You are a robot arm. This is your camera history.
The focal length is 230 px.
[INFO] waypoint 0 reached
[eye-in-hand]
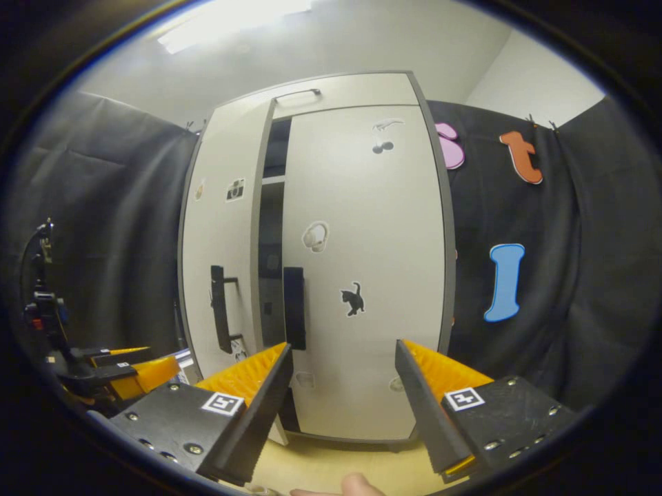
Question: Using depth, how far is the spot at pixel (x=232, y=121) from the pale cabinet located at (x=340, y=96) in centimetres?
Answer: 26.0

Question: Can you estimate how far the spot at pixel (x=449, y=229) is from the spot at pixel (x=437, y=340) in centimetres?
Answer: 20.8

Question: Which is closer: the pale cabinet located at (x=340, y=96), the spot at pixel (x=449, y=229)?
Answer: spot at pixel (x=449, y=229)

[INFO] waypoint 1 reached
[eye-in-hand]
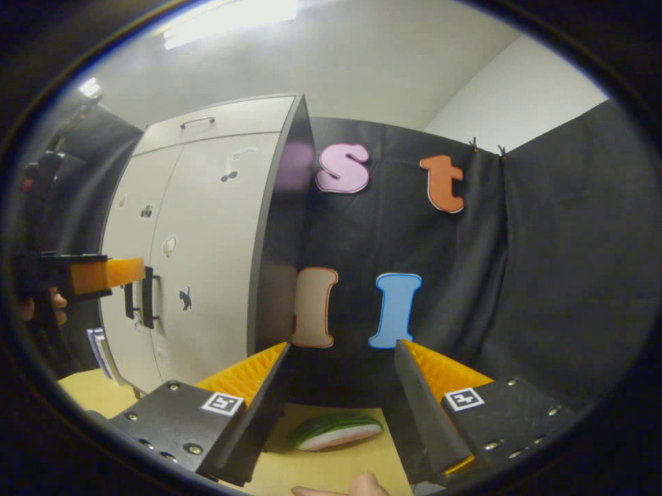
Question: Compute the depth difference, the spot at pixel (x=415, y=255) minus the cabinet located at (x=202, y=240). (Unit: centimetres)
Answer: 33.0

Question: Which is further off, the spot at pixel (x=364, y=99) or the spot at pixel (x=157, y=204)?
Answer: spot at pixel (x=364, y=99)

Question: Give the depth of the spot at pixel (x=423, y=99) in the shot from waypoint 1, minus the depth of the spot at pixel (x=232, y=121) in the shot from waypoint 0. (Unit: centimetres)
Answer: 95.0

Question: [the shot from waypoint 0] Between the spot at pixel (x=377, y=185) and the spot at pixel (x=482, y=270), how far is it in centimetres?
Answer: 54.3

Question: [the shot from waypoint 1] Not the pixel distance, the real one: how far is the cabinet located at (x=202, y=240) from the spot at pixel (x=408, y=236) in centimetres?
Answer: 60.4

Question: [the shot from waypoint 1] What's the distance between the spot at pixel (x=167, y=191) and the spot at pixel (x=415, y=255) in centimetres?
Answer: 74.9

